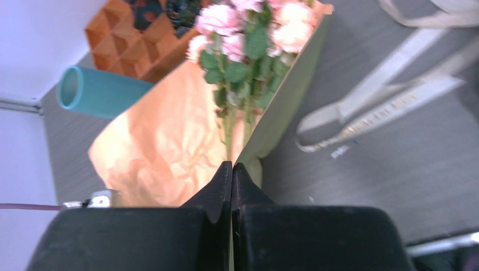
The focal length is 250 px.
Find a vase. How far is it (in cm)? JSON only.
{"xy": [97, 93], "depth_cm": 37.5}
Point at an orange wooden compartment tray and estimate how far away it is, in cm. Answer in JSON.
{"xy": [140, 56], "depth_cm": 59.7}
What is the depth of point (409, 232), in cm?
33.7
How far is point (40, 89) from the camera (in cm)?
82.8
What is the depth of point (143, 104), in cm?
44.6
